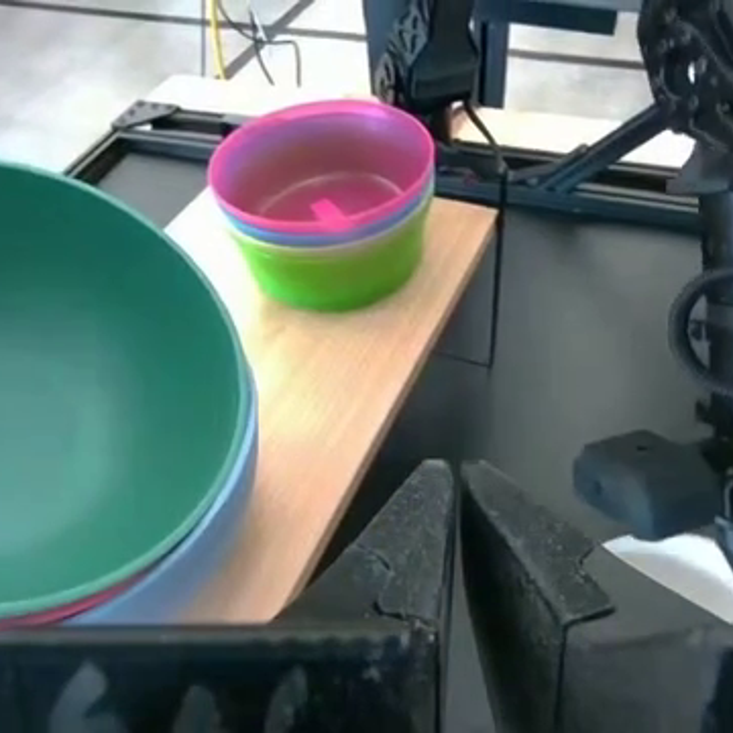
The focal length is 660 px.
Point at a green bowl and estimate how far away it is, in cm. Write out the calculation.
Position in the image: (332, 277)
Opposite edges: (253, 275), (422, 250)
Size in the image = √((422 - 253)² + (275 - 250)²) = 171 px
Real size ≈ 9.1 cm
Depth = focal length · real size / size in the image = 660 · 9.1 / 171 = 35.1 cm
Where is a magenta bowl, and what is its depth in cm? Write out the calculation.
Position in the image: (322, 170)
Opposite edges: (208, 167), (432, 167)
Size in the image = 432 - 208 = 224 px
Real size ≈ 11.8 cm
Depth = focal length · real size / size in the image = 660 · 11.8 / 224 = 34.8 cm
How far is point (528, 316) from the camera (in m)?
0.544
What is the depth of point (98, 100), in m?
2.726
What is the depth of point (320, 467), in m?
0.291
